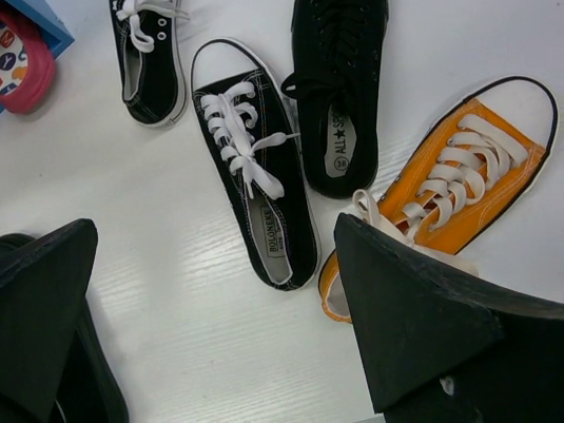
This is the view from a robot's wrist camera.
Q1. If the orange shoe @ (483, 154) and the black canvas sneaker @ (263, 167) were accidentally swapped, on which side of the orange shoe @ (483, 154) would the black canvas sneaker then be, right or left?
A1. Right

Q2. Counting objects from the left edge of the photo, would the orange shoe @ (483, 154) be counted before the all-black shoe @ (339, 17)?
A2. No

